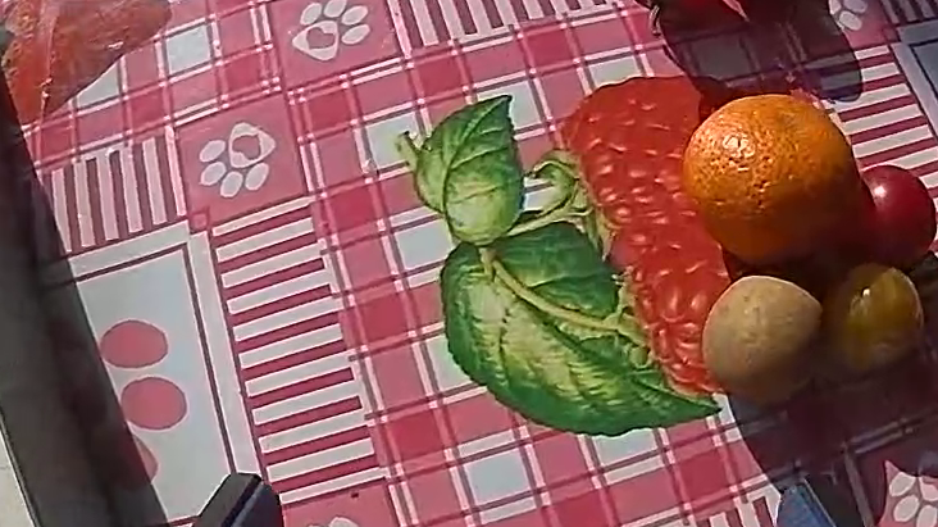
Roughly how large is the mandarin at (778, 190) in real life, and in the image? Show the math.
Real size ≈ 3.4 cm
Edges: (733, 100), (810, 253)
Size in the image = sqrt((810 - 733)^2 + (253 - 100)^2) = 171 px
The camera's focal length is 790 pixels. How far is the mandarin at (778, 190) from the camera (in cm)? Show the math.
Depth = focal length * real size / size in the image = 790 * 3.4 / 171 = 15.7 cm
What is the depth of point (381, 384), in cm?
16.3
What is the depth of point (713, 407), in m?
0.164
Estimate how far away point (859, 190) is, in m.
0.149
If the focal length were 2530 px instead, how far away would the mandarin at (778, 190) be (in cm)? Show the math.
Depth = focal length * real size / size in the image = 2530 * 3.4 / 171 = 50.3 cm
